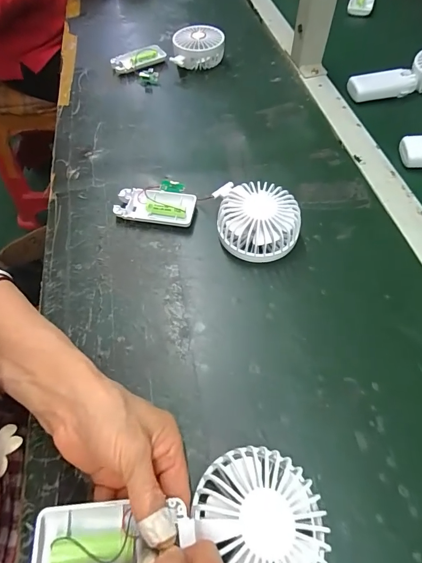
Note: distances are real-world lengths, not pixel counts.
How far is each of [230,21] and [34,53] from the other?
0.439m

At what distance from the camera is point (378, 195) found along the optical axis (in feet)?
1.465

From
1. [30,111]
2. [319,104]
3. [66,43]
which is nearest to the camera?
[319,104]

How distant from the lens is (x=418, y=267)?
0.393 metres

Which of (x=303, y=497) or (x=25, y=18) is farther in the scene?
(x=25, y=18)

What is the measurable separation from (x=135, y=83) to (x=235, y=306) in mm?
431

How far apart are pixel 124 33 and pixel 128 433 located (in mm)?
727

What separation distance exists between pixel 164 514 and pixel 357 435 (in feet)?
0.547

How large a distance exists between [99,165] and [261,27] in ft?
1.467

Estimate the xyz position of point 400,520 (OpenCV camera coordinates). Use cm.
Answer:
(13.3, 16.6, 29.9)

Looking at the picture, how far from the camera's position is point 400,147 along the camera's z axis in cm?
48.7

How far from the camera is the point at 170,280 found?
0.392 meters

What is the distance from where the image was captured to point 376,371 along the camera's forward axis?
34.9cm

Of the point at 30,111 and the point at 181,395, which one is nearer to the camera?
the point at 181,395

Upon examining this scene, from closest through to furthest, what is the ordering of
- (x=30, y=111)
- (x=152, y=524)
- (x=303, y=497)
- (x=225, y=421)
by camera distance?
(x=152, y=524)
(x=303, y=497)
(x=225, y=421)
(x=30, y=111)

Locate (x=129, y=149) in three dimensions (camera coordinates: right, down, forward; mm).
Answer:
(-117, -190, 493)

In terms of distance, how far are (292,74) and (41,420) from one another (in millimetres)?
589

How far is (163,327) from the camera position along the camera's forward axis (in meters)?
0.367

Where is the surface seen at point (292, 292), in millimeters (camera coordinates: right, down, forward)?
(82, 8, 386)

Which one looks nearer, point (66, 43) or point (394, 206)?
point (394, 206)

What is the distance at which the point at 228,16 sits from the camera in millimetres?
697

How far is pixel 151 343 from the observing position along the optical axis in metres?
0.359

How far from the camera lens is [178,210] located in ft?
1.377
